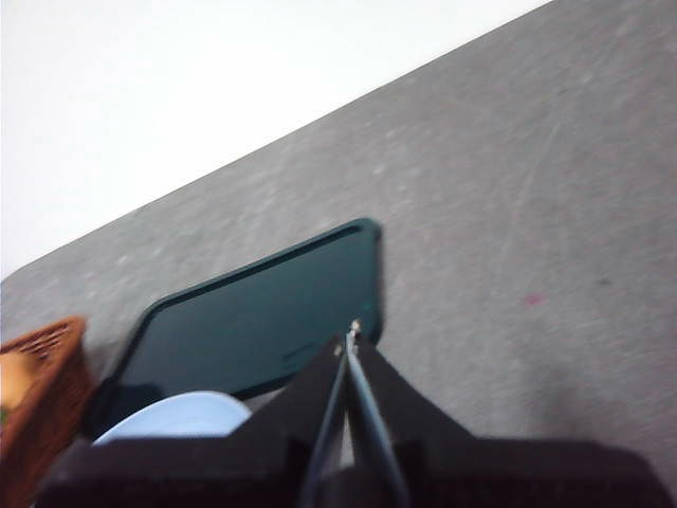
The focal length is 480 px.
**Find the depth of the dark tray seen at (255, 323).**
Roughly 37.6 centimetres

